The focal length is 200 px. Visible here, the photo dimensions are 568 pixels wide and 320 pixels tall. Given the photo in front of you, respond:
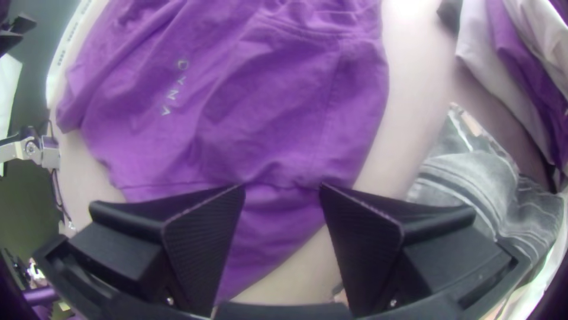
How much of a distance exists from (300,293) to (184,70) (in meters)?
0.214

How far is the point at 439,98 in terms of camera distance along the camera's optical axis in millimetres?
120

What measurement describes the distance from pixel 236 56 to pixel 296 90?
0.143ft

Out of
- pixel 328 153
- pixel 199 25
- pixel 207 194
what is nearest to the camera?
pixel 207 194

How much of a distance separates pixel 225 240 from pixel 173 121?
0.118 metres

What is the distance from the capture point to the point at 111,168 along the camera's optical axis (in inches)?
5.22

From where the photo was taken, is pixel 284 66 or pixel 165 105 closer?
pixel 284 66

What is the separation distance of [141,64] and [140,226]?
18.3 cm

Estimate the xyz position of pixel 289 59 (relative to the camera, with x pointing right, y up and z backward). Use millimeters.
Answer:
(3, 47, -119)

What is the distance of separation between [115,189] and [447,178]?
0.315m

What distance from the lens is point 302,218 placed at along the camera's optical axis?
117mm

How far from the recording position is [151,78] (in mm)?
156

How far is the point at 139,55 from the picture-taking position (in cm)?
15.6

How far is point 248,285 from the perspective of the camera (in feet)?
0.443

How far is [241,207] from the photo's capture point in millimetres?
101

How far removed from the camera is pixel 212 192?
7.4 centimetres

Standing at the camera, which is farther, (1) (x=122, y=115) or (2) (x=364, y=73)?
(1) (x=122, y=115)

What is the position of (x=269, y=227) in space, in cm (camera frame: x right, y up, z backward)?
(-0.9, -5.7, -11.7)

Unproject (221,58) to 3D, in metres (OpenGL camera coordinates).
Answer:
(-0.052, 0.064, -0.154)

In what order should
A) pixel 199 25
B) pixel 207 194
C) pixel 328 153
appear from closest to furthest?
pixel 207 194 < pixel 328 153 < pixel 199 25

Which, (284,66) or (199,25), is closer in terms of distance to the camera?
(284,66)

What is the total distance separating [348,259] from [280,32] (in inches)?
4.99

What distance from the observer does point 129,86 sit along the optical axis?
154mm
